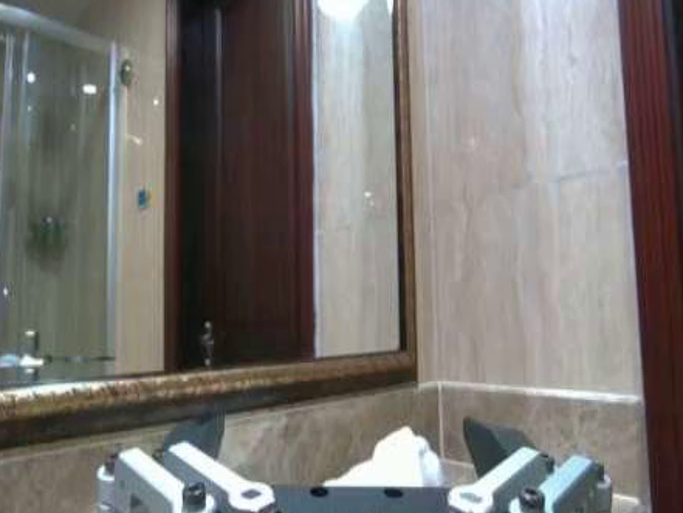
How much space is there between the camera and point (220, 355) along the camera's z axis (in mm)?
1731

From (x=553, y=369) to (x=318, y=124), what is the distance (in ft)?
2.471

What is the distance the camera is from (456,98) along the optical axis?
1.089 metres

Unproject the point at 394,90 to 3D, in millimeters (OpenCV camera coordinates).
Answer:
(107, -256, 1040)

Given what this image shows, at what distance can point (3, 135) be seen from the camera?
2030 millimetres

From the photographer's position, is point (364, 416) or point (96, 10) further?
point (96, 10)

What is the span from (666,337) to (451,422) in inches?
15.54

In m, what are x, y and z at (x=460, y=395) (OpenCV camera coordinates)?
(0.237, 0.208, 1.010)

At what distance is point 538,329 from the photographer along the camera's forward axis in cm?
93.2

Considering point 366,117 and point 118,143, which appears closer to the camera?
point 366,117

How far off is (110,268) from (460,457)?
165.5 centimetres

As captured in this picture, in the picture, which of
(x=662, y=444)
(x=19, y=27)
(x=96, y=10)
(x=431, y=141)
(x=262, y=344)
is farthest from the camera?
(x=96, y=10)

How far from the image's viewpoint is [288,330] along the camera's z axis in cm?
147.2

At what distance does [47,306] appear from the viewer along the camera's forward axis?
158.4 centimetres

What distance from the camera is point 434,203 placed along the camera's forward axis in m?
1.101

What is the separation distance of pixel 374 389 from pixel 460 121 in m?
0.472

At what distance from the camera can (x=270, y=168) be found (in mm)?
1593

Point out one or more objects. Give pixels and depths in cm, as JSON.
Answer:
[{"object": "towel", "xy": [398, 461], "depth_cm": 59.8}]
